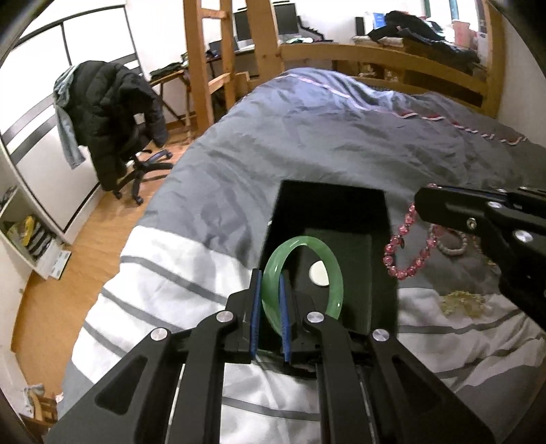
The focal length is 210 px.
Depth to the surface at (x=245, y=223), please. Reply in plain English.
About 269 mm.
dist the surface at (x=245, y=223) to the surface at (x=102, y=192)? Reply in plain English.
About 1947 mm apart.
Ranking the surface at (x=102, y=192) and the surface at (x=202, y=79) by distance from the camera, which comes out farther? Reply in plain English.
The surface at (x=102, y=192) lies farther out.
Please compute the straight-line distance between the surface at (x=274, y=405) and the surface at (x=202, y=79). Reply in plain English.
Somewhere around 693 mm.
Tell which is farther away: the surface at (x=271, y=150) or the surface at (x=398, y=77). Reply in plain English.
The surface at (x=398, y=77) lies farther out.
